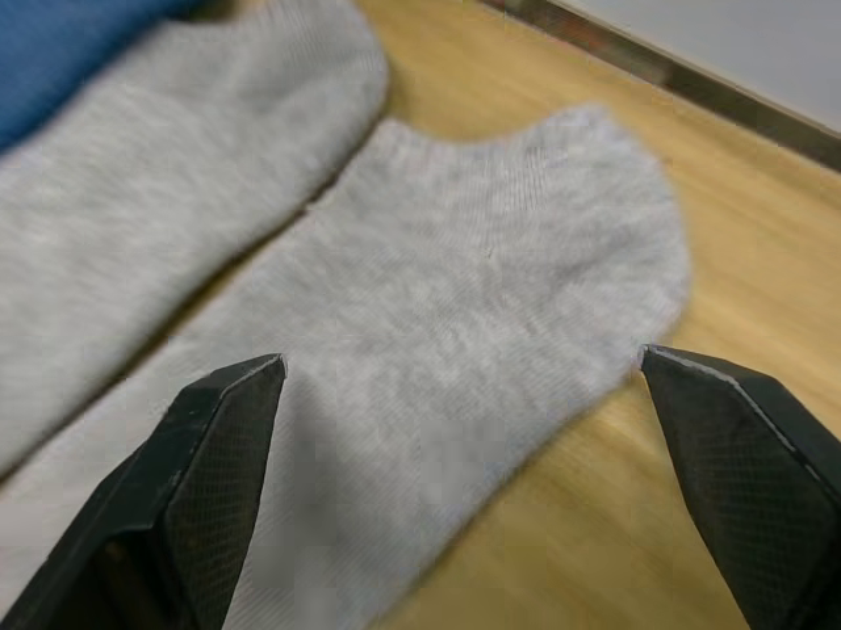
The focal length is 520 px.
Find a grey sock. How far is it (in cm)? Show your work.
Pixel: (465, 294)
Opposite edges: (233, 285), (462, 524)
Size in the image = √((462 − 233)² + (524 − 285)²) = 331 px
True size ≈ 8.2 cm
Depth = focal length × true size / size in the image = 520 × 8.2 / 331 = 12.9 cm
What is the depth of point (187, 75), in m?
0.157
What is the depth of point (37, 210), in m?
0.143
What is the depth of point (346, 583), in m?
0.105
